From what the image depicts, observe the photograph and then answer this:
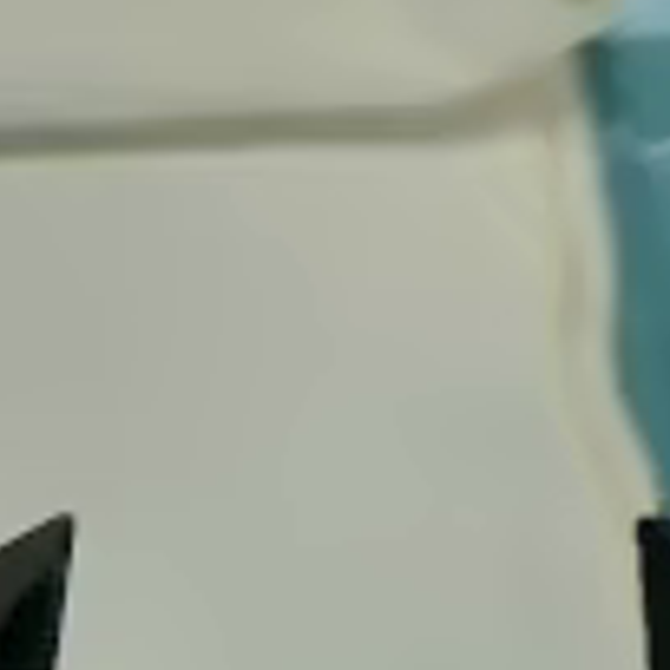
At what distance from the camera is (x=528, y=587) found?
0.31 meters

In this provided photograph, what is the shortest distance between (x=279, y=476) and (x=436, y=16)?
110 millimetres

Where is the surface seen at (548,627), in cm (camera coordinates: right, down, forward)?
(4.4, 6.0, 31.3)

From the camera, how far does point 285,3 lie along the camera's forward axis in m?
0.28

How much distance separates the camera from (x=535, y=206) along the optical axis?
27.6cm

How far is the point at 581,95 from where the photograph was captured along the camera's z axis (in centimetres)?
26.3

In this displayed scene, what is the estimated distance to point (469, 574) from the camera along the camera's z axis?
1.039 feet

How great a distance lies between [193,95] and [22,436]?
102 millimetres

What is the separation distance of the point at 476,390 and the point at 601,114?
0.209 feet

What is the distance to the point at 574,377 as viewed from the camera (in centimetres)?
28.7

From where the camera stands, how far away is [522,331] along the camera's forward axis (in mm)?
288

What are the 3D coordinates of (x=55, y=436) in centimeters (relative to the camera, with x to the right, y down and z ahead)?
(-6.5, 2.4, 35.1)

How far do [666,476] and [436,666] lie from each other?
0.07 m

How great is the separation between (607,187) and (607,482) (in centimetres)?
6.0

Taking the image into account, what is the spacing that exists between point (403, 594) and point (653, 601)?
0.461ft

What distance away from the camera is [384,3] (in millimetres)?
272

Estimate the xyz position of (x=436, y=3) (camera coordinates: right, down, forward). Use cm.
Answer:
(1.8, -6.0, 26.8)

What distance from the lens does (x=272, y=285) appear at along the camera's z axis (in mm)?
309
